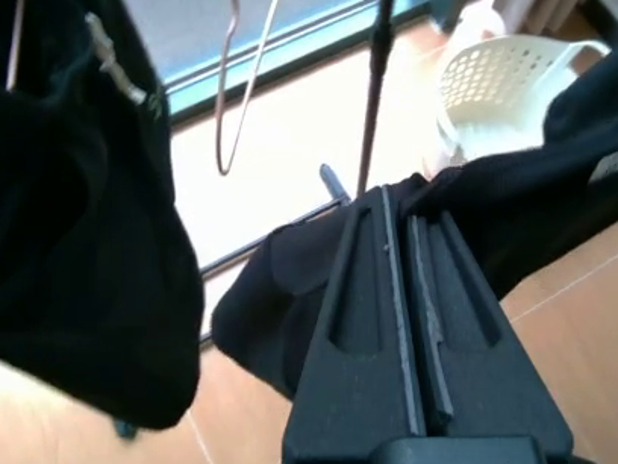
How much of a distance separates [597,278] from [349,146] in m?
0.765

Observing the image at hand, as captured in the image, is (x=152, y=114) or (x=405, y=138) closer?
(x=152, y=114)

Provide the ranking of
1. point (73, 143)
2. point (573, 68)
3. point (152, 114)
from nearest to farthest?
point (73, 143) → point (152, 114) → point (573, 68)

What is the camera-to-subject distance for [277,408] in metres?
1.233

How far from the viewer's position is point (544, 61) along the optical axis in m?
1.157

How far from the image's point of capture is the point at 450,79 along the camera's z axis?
1205 millimetres

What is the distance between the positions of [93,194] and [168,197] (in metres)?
0.253

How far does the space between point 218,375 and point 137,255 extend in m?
0.804

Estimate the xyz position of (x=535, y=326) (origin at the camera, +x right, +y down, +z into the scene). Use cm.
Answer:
(58.3, 24.3, 122.6)

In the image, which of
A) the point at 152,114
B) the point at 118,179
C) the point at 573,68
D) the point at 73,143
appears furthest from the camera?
the point at 573,68

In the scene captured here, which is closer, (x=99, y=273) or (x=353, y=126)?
(x=99, y=273)

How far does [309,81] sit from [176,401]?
107.0 cm

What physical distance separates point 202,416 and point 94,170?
0.978 meters

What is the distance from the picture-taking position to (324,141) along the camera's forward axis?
4.556ft

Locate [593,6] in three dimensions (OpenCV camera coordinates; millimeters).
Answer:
(883, -703, 1440)

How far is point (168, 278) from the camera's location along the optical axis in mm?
604

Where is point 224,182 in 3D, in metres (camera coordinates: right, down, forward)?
(-0.222, -0.135, 1.358)

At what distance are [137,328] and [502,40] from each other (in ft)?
3.395

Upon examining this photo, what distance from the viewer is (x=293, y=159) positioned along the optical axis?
137.3 cm

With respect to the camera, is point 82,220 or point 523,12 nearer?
point 82,220

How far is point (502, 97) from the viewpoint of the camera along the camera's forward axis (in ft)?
4.342

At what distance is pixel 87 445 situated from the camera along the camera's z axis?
1.231 metres

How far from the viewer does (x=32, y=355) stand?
1.313 ft
